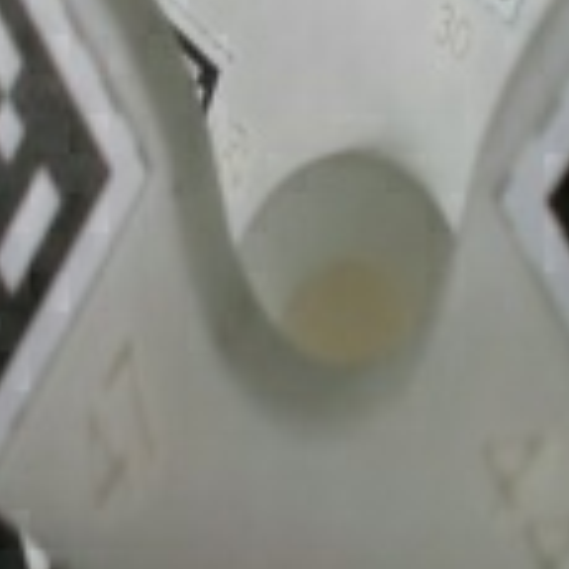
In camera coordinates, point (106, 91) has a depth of 0.063 metres.
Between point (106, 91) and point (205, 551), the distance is 0.024 metres.
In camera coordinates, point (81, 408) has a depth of 0.068 metres.
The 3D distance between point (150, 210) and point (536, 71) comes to 0.031 metres.
